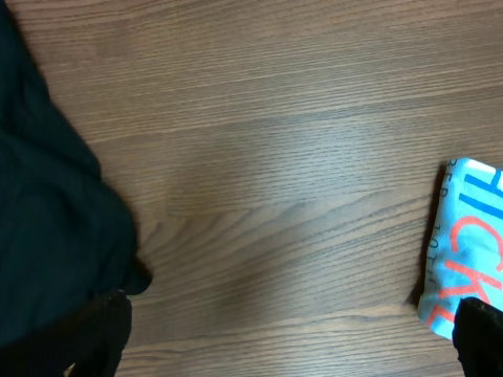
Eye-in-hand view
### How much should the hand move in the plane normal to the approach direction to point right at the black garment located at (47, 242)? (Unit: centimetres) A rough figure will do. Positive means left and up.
+23, -11

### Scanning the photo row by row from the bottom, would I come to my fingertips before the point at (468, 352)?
no

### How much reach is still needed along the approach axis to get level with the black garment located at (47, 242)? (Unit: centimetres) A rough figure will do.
18

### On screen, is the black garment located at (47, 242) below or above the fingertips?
above

